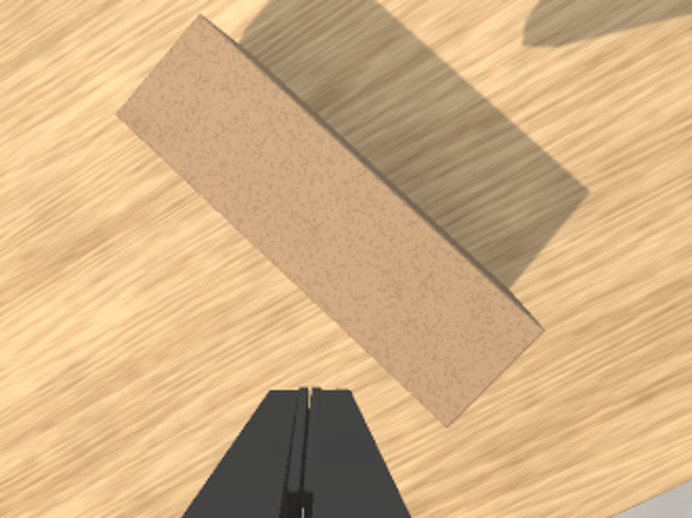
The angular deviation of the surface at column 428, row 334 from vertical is 90 deg.
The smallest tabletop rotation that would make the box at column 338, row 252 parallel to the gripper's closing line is 43 deg.
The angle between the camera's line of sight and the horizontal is 80 deg.
